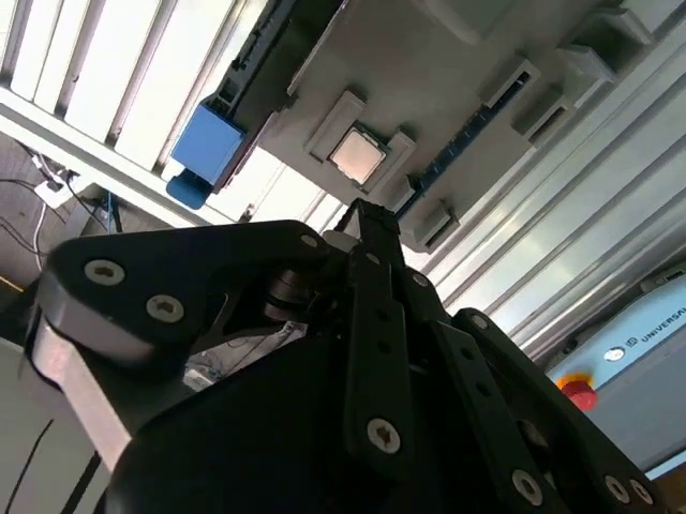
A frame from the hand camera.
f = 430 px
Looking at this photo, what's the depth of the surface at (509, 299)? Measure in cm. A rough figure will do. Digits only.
40

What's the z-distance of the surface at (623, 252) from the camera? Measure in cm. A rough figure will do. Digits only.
37

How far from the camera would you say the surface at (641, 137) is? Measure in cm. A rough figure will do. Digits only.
32

